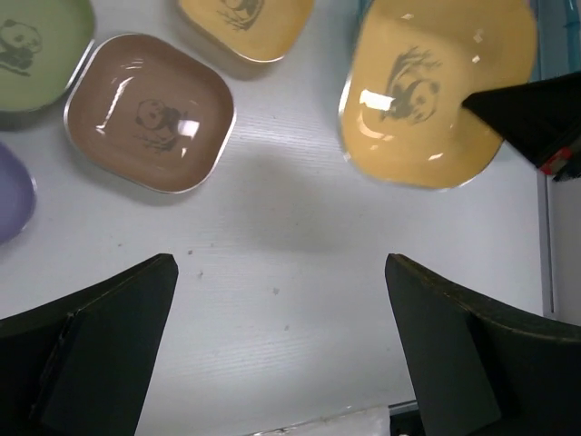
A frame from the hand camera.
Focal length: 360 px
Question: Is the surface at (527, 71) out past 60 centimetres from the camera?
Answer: No.

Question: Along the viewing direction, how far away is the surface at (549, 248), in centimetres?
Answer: 60.8 centimetres.

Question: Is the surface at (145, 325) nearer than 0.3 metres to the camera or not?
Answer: Yes.

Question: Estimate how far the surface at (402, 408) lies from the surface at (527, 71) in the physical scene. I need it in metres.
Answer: 0.418 metres.

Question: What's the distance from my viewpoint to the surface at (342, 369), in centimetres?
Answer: 44.2 centimetres.

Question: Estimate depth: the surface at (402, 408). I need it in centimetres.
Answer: 47.0 centimetres.

